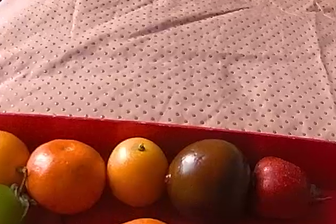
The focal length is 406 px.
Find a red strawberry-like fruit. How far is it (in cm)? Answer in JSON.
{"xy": [279, 189], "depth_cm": 18.1}
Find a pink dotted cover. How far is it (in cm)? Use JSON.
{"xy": [217, 36], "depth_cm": 29.7}
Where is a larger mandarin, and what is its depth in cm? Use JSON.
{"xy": [65, 176], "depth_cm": 18.0}
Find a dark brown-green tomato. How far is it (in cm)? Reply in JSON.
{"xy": [209, 180], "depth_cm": 17.4}
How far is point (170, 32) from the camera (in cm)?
29.8
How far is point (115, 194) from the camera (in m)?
0.190
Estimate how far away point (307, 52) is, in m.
0.291
